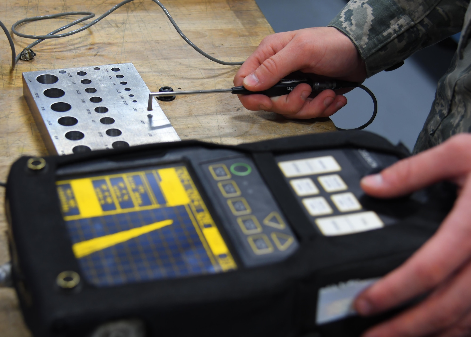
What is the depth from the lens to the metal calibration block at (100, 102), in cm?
106.7
